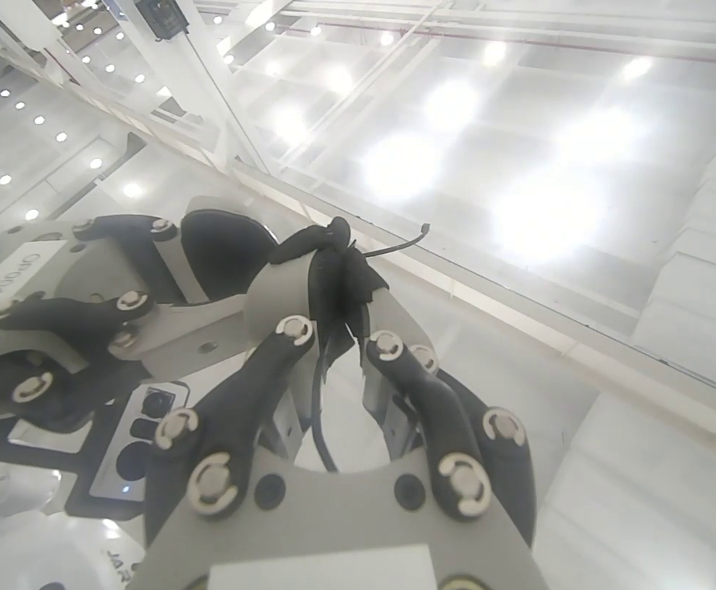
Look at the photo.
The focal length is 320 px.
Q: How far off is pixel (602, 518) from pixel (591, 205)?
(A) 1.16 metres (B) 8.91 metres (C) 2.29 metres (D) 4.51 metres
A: (C) 2.29 metres
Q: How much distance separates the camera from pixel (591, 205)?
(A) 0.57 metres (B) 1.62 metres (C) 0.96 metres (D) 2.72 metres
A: (D) 2.72 metres
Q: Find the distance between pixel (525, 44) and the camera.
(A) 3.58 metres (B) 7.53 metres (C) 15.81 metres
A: (A) 3.58 metres
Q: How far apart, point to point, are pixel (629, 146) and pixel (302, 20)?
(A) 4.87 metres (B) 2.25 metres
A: (A) 4.87 metres
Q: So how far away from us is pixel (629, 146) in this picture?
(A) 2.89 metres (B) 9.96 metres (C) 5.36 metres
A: (A) 2.89 metres
